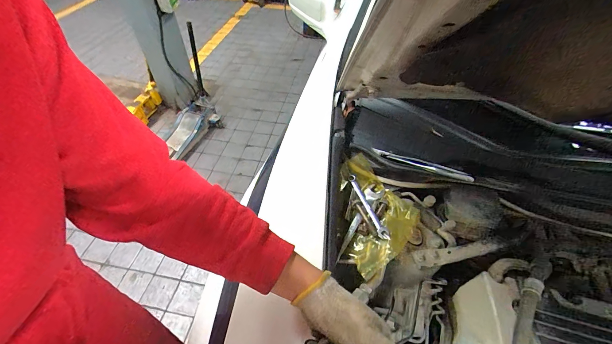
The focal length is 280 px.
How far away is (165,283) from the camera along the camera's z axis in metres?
1.480

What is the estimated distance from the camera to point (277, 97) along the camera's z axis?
2.746 metres

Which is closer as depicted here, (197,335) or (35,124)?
(35,124)

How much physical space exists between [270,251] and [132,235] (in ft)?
0.544

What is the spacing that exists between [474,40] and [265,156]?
1.950 m

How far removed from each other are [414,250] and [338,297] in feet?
0.831

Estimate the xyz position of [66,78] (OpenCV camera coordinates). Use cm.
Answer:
(-19.4, -7.6, 22.7)

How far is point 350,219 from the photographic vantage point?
0.558m

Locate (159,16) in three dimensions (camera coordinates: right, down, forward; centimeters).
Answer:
(-108.8, -115.7, 208.8)

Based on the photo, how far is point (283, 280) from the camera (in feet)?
1.202

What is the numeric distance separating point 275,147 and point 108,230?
6.332 ft

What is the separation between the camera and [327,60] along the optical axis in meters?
1.119

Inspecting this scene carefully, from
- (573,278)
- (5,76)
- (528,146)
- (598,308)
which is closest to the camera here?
(5,76)

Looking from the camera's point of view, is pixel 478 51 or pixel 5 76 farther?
pixel 478 51

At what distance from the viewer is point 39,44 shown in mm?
204

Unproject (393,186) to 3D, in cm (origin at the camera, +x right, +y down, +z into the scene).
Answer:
(19.1, 3.1, 61.1)

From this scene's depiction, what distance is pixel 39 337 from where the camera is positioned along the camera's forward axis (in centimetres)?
33.8

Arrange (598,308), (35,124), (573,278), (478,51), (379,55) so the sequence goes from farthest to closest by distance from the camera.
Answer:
1. (573,278)
2. (598,308)
3. (379,55)
4. (478,51)
5. (35,124)

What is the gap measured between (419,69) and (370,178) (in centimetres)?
28.7

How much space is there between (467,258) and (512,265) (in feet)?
0.233

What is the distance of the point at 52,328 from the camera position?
351 mm

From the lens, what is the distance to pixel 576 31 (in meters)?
0.310

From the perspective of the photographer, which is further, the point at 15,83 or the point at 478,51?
the point at 478,51
